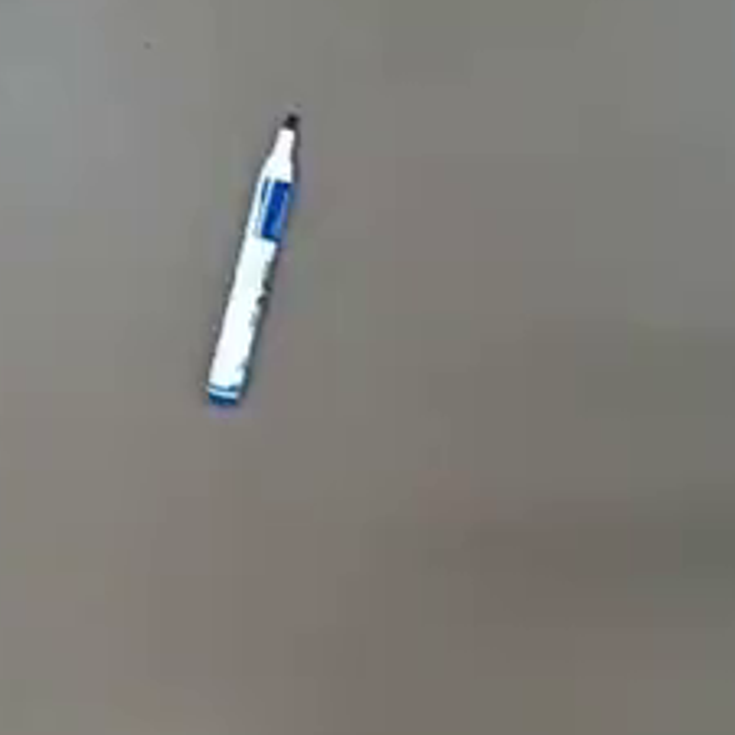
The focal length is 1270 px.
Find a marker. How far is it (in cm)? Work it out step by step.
Position in the image: (279, 171)
Opposite edges: (221, 404), (293, 116)
Apparent size = sqrt((293 - 221)^2 + (404 - 116)^2) = 297 px
Physical size: about 13.7 cm
Distance from the camera = focal length * physical size / apparent size = 1270 * 13.7 / 297 = 58.6 cm
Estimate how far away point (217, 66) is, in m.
0.583
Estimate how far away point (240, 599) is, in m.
0.614
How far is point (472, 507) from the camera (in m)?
0.604
